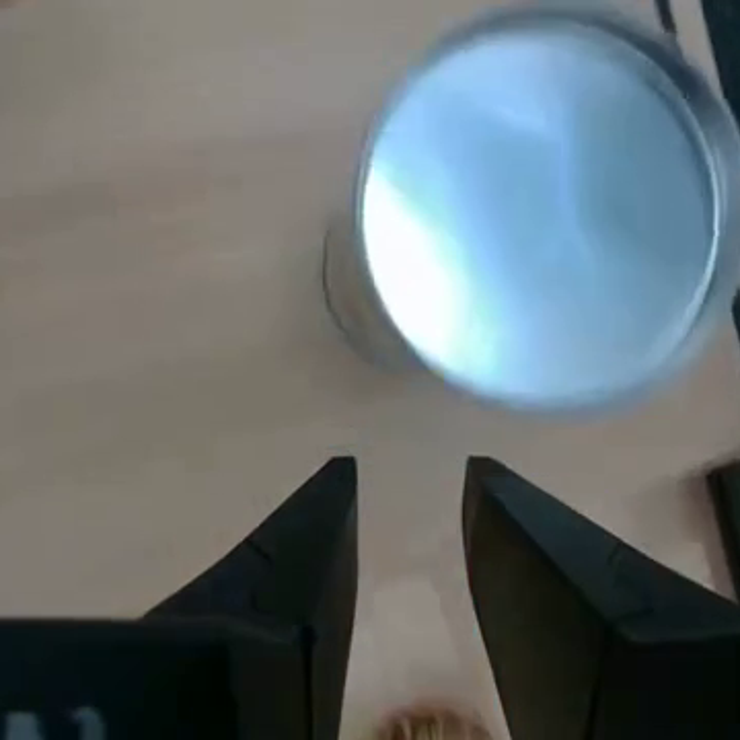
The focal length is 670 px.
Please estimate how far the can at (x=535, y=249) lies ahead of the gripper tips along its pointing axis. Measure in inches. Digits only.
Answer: 1.1
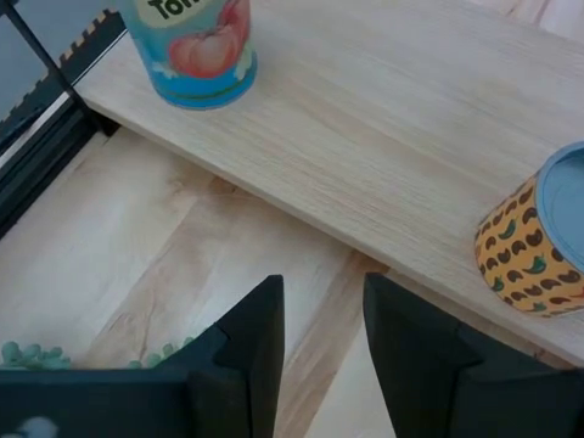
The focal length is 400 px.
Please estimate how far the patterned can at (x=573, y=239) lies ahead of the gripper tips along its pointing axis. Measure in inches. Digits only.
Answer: 1.8
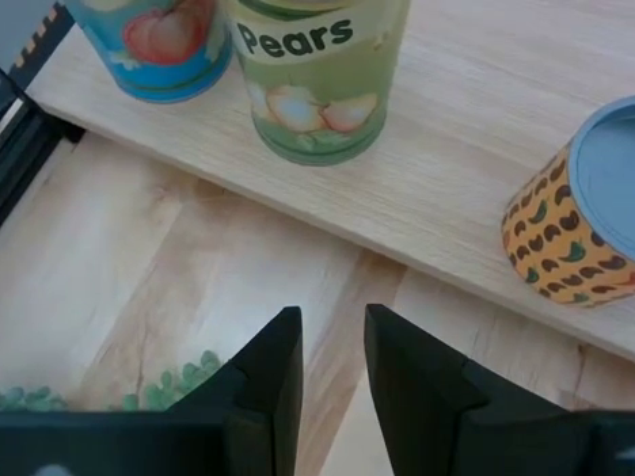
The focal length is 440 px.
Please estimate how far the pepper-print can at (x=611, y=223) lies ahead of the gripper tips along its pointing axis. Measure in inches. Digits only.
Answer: 1.7
